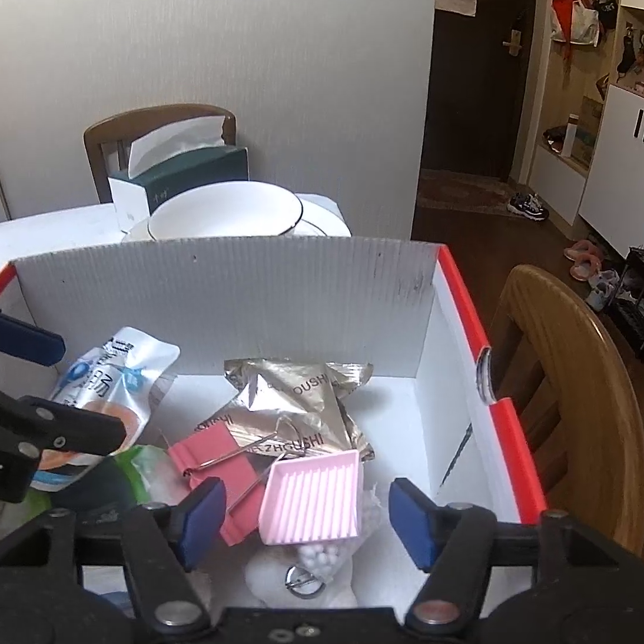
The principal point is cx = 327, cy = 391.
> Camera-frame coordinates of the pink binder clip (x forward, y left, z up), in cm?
(19.0, 4.3, -3.3)
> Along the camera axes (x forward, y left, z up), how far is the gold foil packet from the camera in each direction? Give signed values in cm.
(23.5, 0.4, -0.9)
